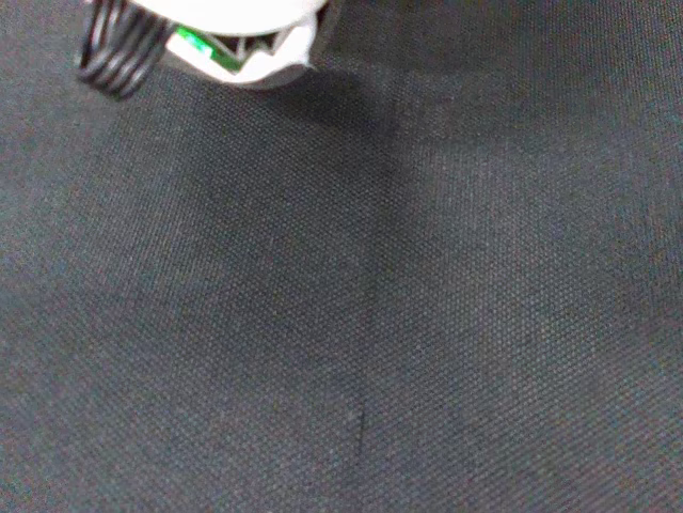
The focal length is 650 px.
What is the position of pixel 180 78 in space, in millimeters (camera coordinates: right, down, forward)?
(-32, -35, 127)

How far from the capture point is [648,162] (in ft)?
0.388

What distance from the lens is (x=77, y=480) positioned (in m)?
0.092

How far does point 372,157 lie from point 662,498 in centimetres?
7.0

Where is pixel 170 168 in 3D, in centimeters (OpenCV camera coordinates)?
(-3.1, -1.6, 11.7)

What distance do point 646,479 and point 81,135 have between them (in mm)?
109

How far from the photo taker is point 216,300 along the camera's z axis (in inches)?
4.13

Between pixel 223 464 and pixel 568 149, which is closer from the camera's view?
pixel 223 464

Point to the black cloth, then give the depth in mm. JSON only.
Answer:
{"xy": [480, 321], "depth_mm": 104}

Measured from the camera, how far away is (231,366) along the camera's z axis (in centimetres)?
10.0

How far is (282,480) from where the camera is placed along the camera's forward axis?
9.2 cm

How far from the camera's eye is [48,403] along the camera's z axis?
0.319 feet

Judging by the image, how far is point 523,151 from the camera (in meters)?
0.120

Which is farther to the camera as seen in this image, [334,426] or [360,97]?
[360,97]

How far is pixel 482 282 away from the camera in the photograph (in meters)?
0.107

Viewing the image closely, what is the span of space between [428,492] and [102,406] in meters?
0.049

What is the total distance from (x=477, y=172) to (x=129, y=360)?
67mm
